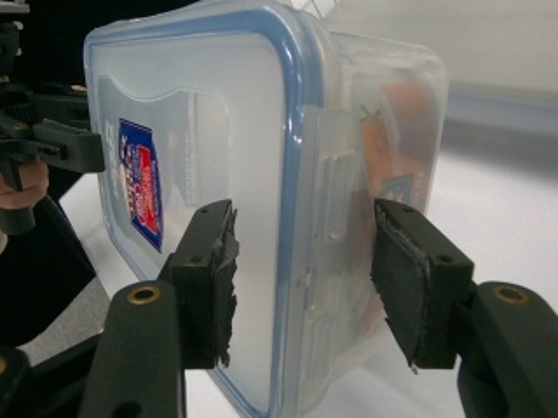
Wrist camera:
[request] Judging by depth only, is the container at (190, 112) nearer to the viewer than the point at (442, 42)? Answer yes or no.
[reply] yes
